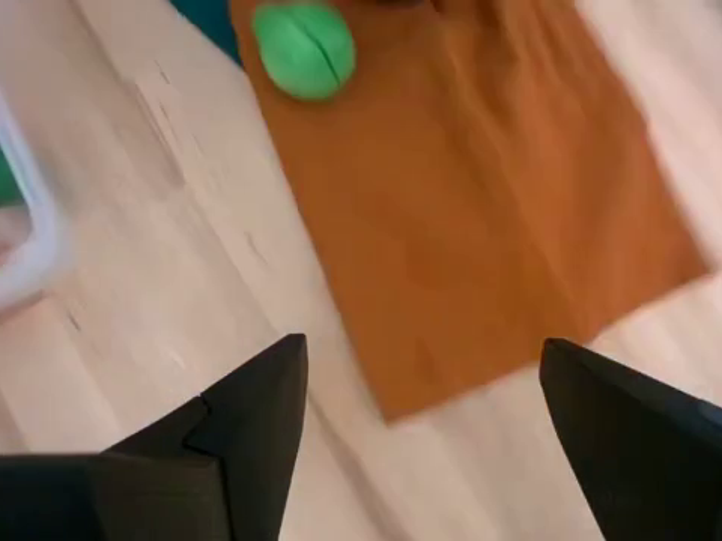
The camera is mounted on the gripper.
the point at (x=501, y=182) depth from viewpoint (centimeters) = 28.7
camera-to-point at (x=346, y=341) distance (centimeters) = 27.1
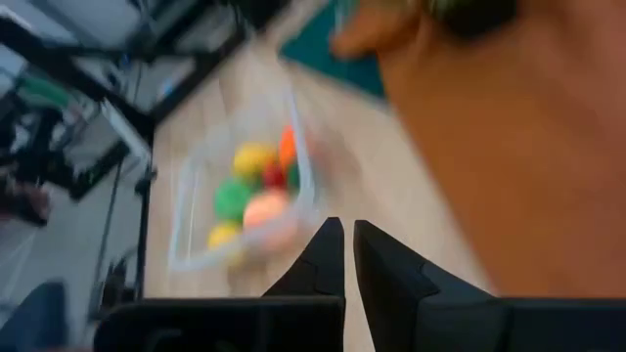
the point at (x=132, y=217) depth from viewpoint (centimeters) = 54.9
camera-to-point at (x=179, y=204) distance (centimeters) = 35.6
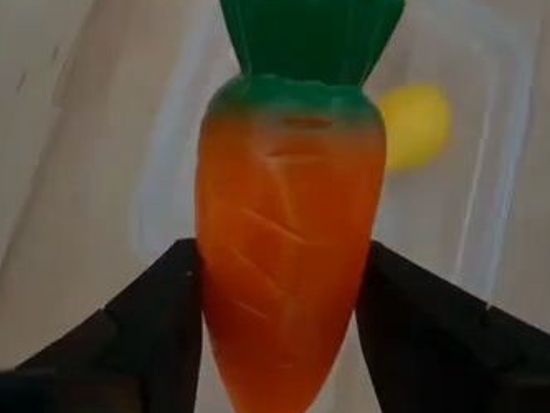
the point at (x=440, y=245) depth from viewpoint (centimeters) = 33.3
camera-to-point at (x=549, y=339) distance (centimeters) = 6.9
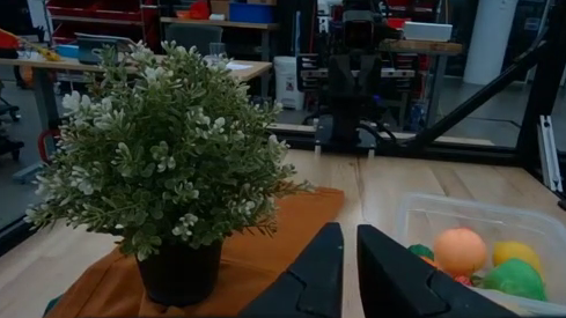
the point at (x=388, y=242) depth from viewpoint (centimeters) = 8.8
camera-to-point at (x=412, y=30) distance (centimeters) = 237.2
